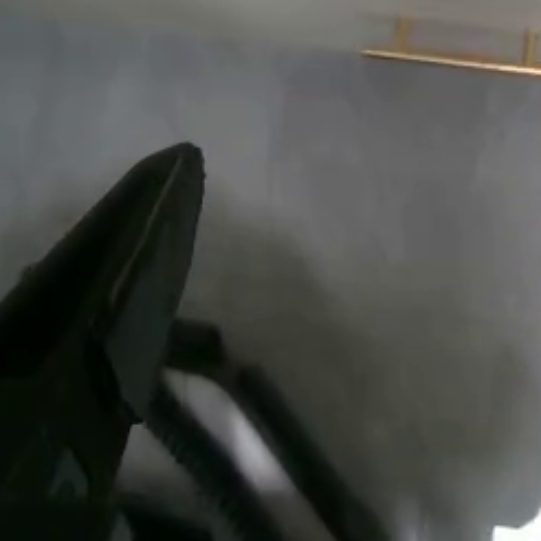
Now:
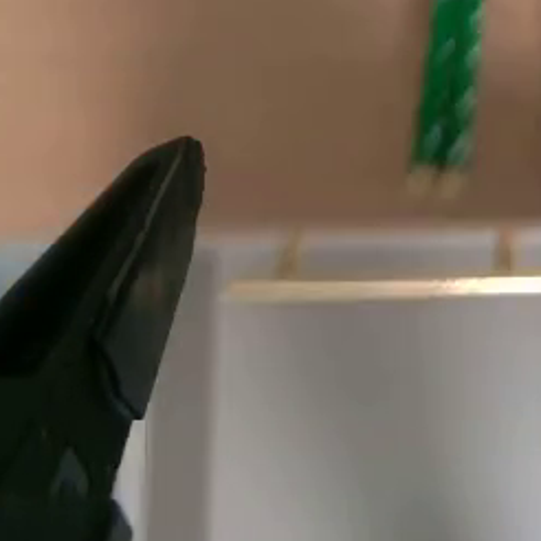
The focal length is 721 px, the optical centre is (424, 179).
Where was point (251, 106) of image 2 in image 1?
out of view
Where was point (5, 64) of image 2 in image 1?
out of view
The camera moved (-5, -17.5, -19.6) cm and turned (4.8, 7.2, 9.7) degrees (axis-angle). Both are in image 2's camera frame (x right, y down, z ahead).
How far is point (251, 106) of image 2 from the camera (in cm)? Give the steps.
Same point in image 1: out of view, so can't triangulate
Depth ≈ 19.0 cm
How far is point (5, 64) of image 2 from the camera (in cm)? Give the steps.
Same point in image 1: out of view, so can't triangulate
Depth ≈ 19.2 cm
